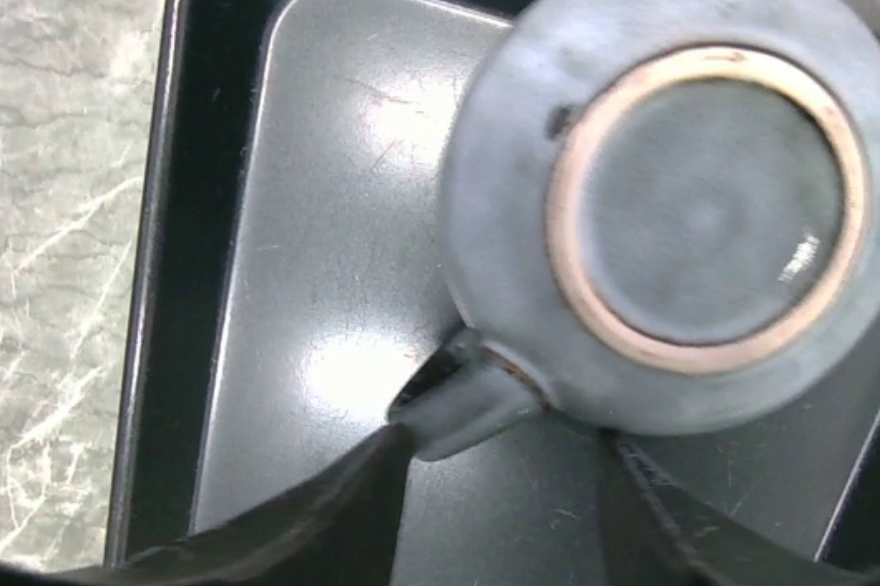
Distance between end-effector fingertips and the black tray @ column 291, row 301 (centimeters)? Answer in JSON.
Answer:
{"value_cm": 9.0}
